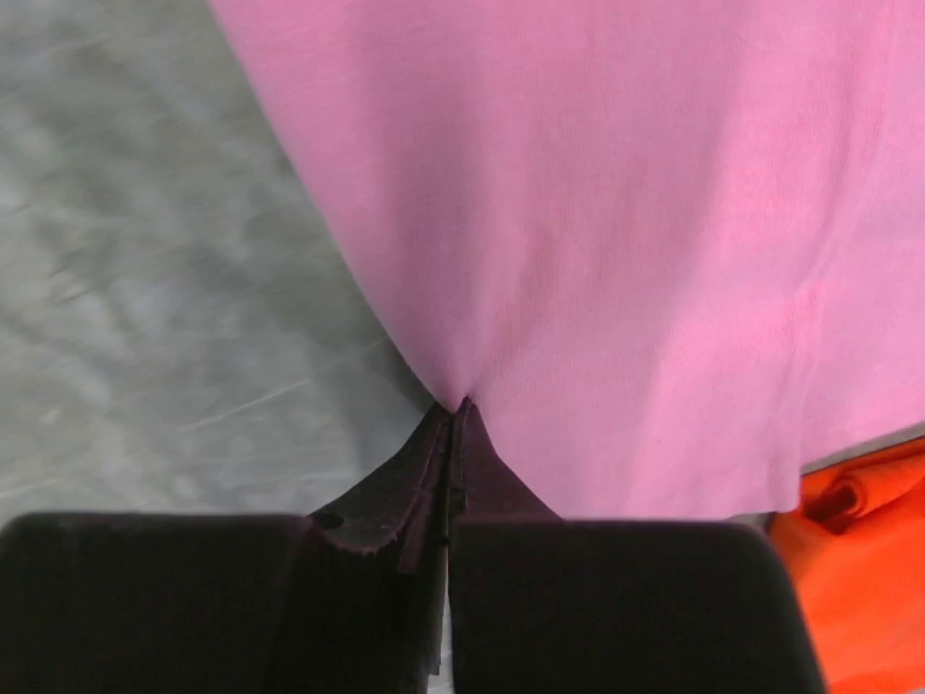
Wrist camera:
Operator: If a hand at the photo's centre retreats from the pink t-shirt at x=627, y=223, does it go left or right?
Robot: Left
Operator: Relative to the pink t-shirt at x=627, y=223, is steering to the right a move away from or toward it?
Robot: Toward
